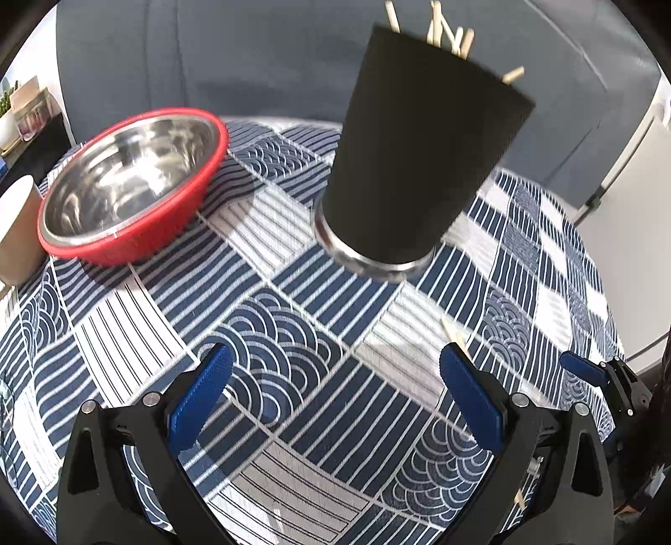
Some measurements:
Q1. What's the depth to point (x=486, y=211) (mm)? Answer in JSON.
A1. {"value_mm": 299}

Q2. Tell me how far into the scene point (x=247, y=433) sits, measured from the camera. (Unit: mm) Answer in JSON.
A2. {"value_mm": 123}

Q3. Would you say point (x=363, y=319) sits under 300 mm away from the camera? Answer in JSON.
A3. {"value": true}

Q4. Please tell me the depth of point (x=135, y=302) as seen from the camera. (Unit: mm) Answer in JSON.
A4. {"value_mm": 144}

